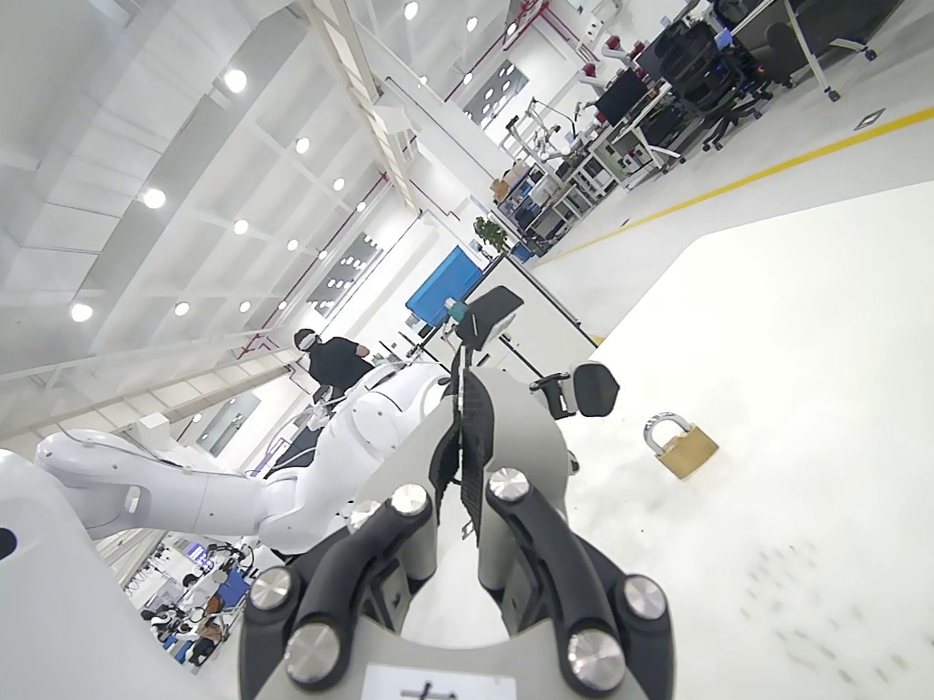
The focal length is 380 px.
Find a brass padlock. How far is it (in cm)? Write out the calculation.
Location: (689, 449)
Edges: (659, 459), (693, 425)
Size in pixels = sqrt((693 - 659)^2 + (459 - 425)^2) = 48 px
Actual size ≈ 4.2 cm
Distance = focal length * actual size / size in pixels = 380 * 4.2 / 48 = 33.2 cm
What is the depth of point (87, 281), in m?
3.31
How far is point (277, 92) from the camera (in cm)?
362.8
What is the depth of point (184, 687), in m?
0.33
